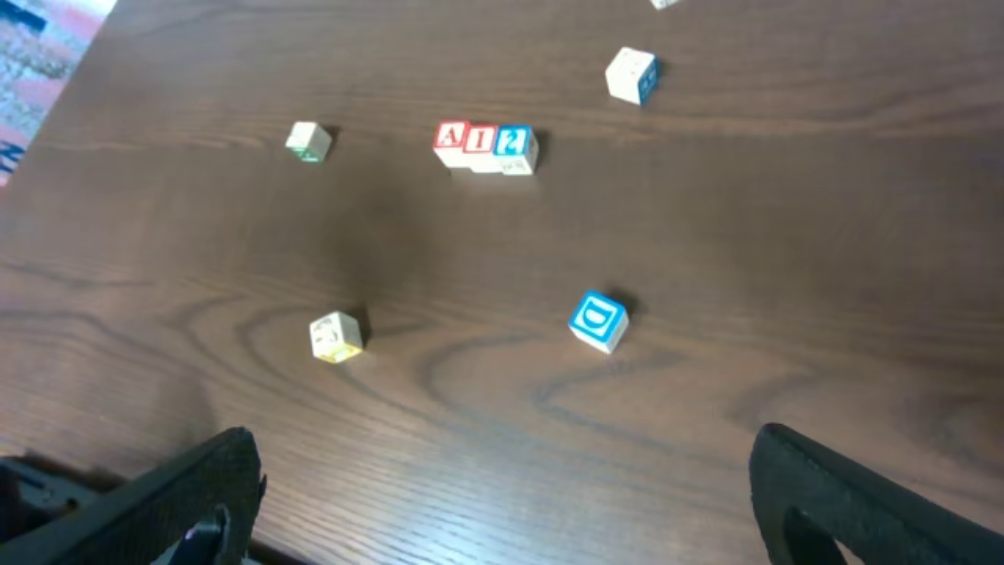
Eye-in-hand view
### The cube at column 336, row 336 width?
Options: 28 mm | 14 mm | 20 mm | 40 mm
40 mm

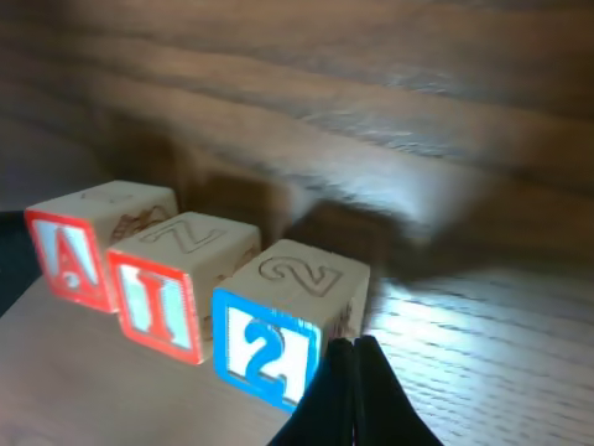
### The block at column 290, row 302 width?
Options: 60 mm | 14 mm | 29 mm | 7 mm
29 mm

